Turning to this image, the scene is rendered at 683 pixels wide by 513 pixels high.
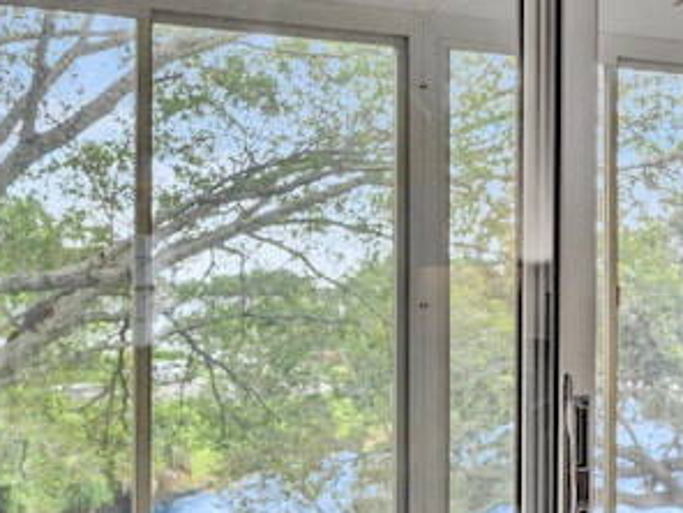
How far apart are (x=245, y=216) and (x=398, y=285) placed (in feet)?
0.82

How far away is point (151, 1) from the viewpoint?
1487 millimetres

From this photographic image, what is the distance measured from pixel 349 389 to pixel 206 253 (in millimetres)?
283

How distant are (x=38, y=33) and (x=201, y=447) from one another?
1.87 ft

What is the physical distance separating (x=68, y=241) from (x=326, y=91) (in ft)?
1.37

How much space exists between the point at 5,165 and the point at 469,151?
0.66 m

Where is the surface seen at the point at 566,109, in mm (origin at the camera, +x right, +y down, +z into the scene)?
(346, -224, 1688)

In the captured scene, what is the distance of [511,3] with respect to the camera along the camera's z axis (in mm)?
1693

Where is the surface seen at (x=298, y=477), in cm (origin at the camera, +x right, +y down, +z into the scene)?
(-6, 31, 154)

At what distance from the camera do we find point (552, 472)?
1659 millimetres

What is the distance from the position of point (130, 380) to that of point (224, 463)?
17cm

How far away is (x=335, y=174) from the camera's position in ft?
5.22

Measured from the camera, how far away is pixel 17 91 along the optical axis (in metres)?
1.42

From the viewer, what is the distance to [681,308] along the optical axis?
183 centimetres

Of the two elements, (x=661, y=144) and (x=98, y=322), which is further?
(x=661, y=144)

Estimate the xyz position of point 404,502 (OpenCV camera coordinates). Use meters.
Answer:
(0.09, 0.36, 1.60)

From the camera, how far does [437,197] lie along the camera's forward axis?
5.40 feet

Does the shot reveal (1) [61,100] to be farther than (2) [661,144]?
No

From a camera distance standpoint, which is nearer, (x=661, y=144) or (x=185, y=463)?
(x=185, y=463)

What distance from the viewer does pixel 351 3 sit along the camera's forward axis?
159 centimetres

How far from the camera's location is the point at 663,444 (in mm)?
1809
